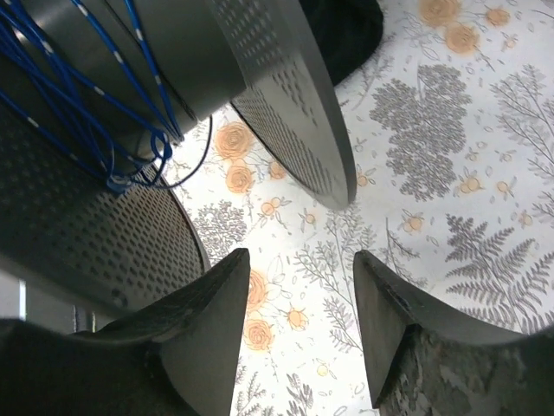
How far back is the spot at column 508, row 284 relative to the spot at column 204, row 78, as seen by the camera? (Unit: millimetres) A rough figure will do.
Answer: ~168 mm
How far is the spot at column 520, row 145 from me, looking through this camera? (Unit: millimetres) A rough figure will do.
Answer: ~310 mm
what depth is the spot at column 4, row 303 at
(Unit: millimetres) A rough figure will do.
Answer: ~407 mm
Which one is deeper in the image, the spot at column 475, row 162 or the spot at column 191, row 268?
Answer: the spot at column 475, row 162
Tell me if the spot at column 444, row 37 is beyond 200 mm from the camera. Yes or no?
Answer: yes
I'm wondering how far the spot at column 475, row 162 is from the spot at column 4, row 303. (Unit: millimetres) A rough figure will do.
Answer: ~488 mm
